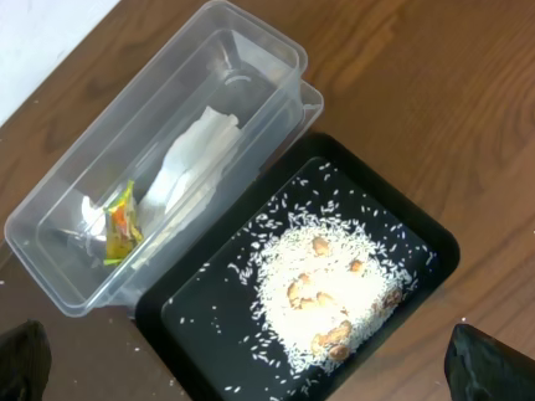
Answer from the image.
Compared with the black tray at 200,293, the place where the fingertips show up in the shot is lower.
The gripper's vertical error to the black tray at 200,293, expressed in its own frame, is 186 millimeters down.
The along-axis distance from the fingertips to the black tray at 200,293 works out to 281 millimeters.
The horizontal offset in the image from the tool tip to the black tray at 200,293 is 46 millimeters left.
